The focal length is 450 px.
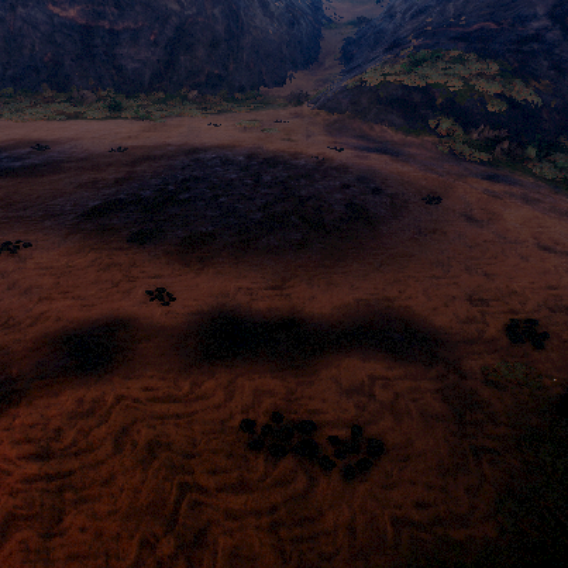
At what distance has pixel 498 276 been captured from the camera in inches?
350

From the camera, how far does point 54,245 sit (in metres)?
8.45

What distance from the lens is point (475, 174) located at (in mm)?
15058

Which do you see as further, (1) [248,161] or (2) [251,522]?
(1) [248,161]

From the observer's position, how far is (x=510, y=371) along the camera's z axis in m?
6.37

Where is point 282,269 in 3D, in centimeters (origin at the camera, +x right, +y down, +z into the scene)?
(-6, -25, 838)

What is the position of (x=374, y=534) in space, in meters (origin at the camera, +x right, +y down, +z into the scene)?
(0.79, 2.26, 4.08)

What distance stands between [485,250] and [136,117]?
1603 centimetres

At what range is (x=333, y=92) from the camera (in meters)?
22.1

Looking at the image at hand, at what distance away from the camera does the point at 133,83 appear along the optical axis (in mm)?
23277

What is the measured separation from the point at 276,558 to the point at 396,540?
1.10 metres

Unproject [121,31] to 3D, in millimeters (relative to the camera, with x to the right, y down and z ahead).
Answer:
(-8745, -13456, 23847)

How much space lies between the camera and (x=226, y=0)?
2757 cm

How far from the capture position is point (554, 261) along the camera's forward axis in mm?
9645

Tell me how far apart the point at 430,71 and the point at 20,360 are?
20.6 m

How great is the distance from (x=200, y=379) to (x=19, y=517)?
7.84 feet

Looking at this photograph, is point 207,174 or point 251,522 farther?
point 207,174

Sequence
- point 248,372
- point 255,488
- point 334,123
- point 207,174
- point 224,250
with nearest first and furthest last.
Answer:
point 255,488 < point 248,372 < point 224,250 < point 207,174 < point 334,123

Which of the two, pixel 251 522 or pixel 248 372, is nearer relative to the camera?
pixel 251 522

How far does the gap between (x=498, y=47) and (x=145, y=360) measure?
2293 cm

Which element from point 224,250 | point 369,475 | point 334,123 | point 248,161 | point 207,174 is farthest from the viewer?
point 334,123

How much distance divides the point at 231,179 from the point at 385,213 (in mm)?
4402

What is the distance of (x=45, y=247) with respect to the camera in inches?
330
